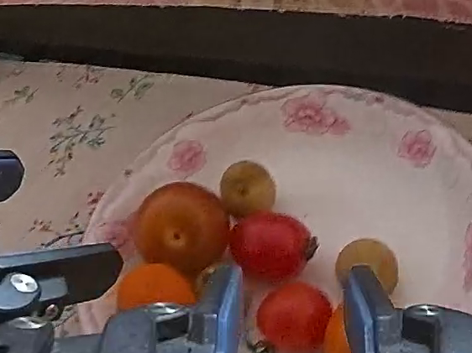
From the camera's viewpoint, the closer of the white floral plate and the red tomato near (291, 319) is the red tomato.
The red tomato near (291, 319) is roughly 3 cm across.
The direct distance between the red tomato near (291, 319) and the white floral plate near (360, 163) works out to 10 cm.
The depth at the small tan round fruit near (243, 186) is 28 cm.
